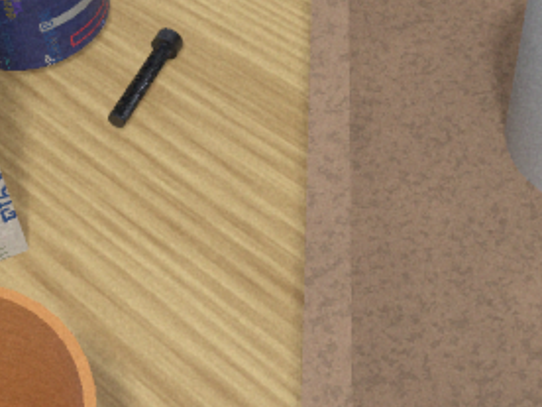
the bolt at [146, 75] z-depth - 17.4 inches
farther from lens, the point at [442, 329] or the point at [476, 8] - The point at [476, 8]
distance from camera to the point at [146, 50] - 18.3 inches
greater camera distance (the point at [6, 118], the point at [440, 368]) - The point at [6, 118]
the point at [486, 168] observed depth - 16.2 inches
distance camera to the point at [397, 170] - 16.3 inches
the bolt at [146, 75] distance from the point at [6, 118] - 2.4 inches
